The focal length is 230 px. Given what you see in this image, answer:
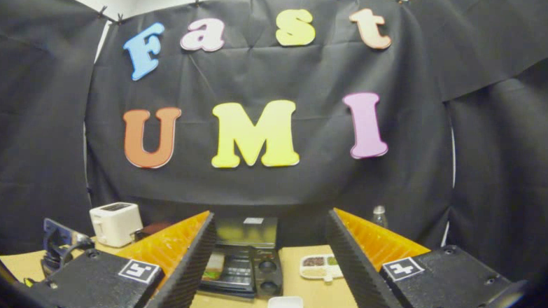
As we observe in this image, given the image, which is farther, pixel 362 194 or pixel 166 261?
pixel 362 194

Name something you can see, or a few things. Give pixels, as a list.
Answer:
- oven (244, 268)

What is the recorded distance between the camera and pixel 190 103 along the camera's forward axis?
0.92 m

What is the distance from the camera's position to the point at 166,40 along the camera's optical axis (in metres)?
0.93

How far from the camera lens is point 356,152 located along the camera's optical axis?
2.874 feet

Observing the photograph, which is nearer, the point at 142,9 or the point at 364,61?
the point at 364,61

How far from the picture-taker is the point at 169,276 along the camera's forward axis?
7.4 cm

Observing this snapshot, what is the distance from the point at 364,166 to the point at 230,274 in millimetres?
688

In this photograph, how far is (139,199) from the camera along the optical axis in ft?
2.85

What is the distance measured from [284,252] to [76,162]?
113.7 cm

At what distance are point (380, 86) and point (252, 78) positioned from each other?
1.897 feet

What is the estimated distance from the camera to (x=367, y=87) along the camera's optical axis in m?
0.89

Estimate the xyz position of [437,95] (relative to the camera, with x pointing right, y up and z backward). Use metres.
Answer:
(0.792, 0.283, -0.837)

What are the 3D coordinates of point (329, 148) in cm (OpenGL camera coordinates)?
(22.2, 2.0, -88.5)

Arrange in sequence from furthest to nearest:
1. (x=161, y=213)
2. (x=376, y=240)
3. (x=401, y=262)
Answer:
(x=161, y=213)
(x=376, y=240)
(x=401, y=262)

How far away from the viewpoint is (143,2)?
1317 millimetres

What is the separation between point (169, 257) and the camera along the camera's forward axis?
0.291 ft

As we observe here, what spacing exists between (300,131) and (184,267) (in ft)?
2.79
